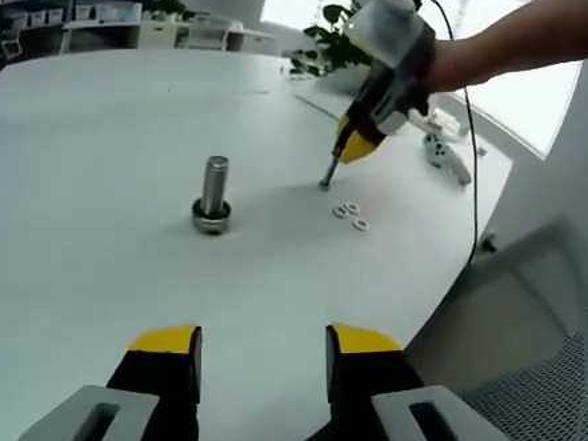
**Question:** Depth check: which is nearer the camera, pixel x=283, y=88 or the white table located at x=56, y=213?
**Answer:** the white table located at x=56, y=213

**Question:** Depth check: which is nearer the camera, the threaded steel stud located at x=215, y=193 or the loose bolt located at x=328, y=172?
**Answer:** the threaded steel stud

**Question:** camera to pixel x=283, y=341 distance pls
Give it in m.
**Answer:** 0.192 m

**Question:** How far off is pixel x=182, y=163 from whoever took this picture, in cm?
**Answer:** 32.0 cm

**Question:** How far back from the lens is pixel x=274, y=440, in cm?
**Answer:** 13.5 cm

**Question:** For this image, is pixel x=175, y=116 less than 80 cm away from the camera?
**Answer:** yes

